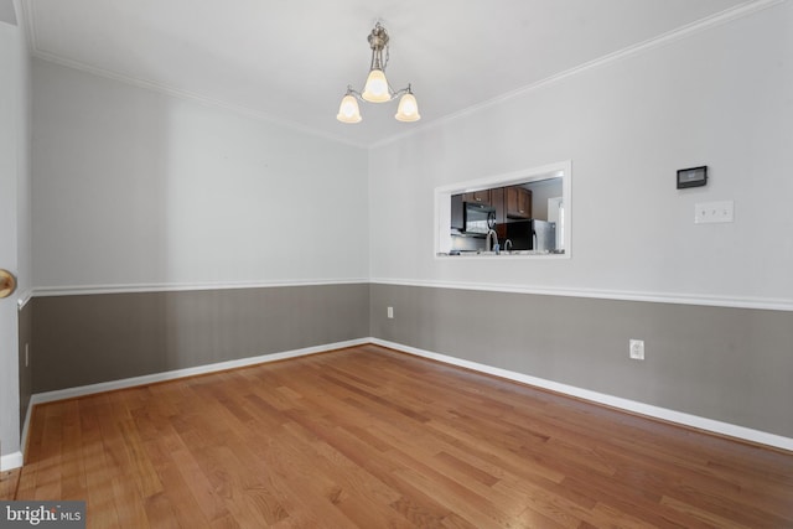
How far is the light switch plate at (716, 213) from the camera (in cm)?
218.8
